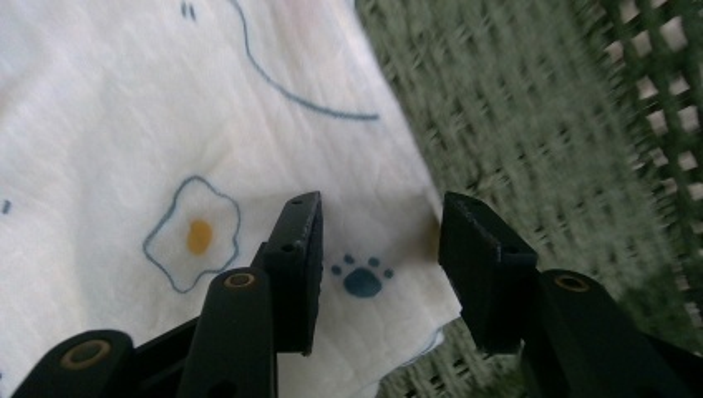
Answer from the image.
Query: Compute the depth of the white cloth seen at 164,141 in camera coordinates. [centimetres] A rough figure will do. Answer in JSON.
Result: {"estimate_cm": 10}
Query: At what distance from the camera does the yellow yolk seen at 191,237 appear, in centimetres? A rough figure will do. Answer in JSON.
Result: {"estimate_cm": 10}
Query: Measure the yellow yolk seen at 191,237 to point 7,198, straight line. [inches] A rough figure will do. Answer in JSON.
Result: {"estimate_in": 2}
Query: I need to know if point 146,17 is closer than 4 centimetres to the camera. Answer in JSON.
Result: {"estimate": false}
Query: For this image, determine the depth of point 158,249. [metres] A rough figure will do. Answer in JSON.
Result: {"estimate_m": 0.10}
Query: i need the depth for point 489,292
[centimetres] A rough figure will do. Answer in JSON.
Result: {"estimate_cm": 7}
